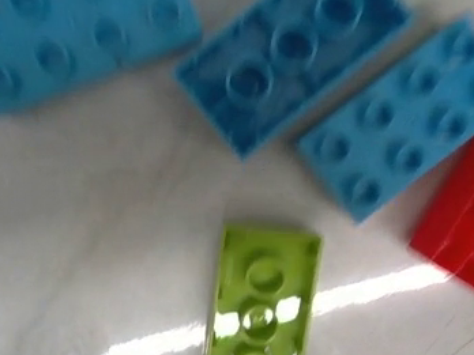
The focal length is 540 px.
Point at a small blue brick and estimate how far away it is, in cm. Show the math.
Position in the image: (311, 31)
Opposite edges: (260, 0), (332, 89)
Size in pixels = √((332 − 260)² + (89 − 0)²) = 114 px
Physical size ≈ 3.1 cm
Distance = focal length × physical size / size in pixels = 540 × 3.1 / 114 = 14.7 cm
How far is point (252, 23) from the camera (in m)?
0.147
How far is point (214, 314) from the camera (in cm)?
17.0
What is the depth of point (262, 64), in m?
0.147
